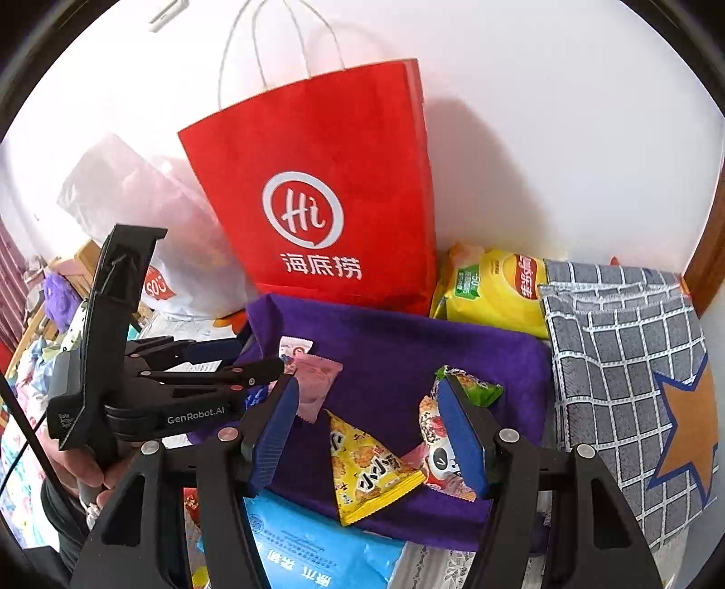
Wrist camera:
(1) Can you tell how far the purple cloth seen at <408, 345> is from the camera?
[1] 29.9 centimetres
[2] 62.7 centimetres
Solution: [1] 29.9 centimetres
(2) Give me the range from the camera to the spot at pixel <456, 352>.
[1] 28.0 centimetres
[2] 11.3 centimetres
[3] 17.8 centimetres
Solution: [1] 28.0 centimetres
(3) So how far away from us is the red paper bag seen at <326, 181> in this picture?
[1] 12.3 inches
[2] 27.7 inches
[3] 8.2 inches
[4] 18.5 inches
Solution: [3] 8.2 inches
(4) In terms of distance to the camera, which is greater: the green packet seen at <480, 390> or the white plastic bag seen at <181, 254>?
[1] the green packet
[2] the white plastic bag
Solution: [2] the white plastic bag
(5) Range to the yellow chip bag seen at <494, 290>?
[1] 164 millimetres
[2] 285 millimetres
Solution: [2] 285 millimetres
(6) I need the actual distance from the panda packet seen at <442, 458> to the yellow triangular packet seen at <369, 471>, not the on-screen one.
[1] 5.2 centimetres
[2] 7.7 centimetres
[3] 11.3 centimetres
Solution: [1] 5.2 centimetres
